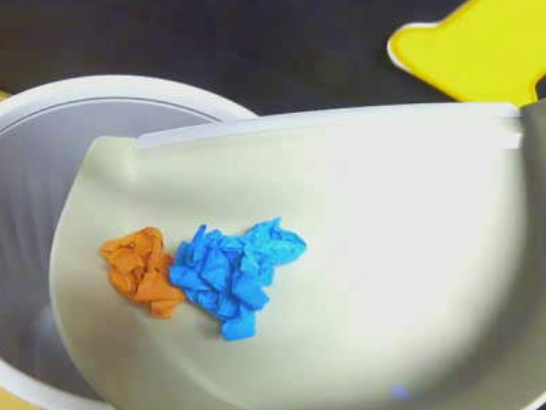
How far away does the surface at x=377, y=224 sit from the point where this was shot? [centimeters]
around 17.1 centimetres
Tell me how far into the scene the surface at x=365, y=237 sits, measured from the camera. [centimeters]
around 17.1 centimetres
i need the depth for the dustpan at pixel x=409, y=292
[centimeters]
around 15.7 centimetres
The surface at x=520, y=307 is how far from the camera? [centimeters]
around 13.9 centimetres
Is the surface at x=103, y=368 further back in the scene than the surface at x=259, y=135? Answer yes or no.
no
